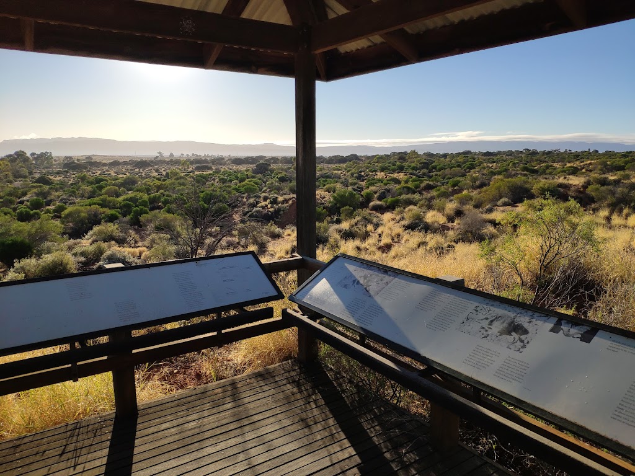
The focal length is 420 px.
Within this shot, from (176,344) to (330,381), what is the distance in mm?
1341

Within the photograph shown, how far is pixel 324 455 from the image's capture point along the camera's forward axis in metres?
2.66

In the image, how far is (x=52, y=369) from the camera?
8.70 ft

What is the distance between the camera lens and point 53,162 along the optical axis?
6738 centimetres

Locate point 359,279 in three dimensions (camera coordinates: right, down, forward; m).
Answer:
(0.30, 0.30, 2.96)

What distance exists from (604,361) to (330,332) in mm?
1491

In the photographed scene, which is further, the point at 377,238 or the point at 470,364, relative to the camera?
the point at 377,238

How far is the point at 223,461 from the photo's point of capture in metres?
2.62

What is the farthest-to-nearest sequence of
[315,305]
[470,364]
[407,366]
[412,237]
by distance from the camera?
[412,237], [315,305], [407,366], [470,364]

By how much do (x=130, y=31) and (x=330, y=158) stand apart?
72.4m

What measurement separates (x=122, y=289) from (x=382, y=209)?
18.0 meters

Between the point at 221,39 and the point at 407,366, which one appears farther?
the point at 221,39

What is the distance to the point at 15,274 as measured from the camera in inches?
402

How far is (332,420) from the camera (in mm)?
3033

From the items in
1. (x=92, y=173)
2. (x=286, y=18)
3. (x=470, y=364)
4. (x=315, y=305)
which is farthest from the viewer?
(x=92, y=173)

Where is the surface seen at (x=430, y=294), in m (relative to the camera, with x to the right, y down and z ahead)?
(0.67, 0.34, 2.50)

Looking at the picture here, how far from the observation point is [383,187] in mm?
25656

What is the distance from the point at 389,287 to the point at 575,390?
1256mm

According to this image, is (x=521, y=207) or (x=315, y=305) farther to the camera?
(x=521, y=207)

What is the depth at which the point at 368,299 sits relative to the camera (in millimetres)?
2736

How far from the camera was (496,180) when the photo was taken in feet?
80.1

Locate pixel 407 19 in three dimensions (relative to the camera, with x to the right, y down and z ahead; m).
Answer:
(0.59, -1.42, 2.70)

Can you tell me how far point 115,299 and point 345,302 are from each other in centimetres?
154
